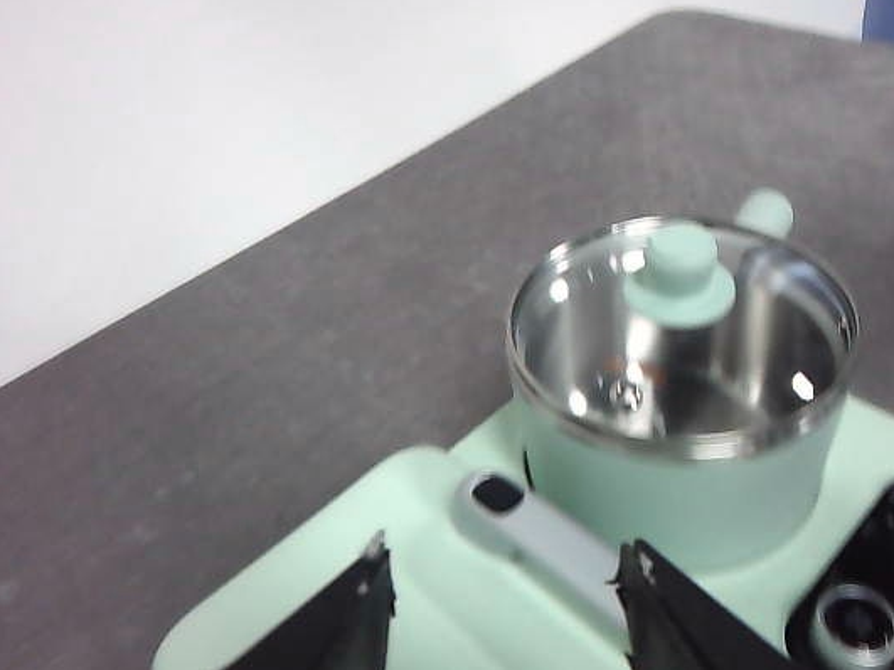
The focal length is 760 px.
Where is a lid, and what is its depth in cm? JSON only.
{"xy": [691, 300], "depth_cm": 33.0}
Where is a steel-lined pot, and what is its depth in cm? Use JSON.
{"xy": [620, 337], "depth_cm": 40.7}
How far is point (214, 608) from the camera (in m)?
0.337
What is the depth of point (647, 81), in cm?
86.7
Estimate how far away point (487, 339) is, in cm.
58.3
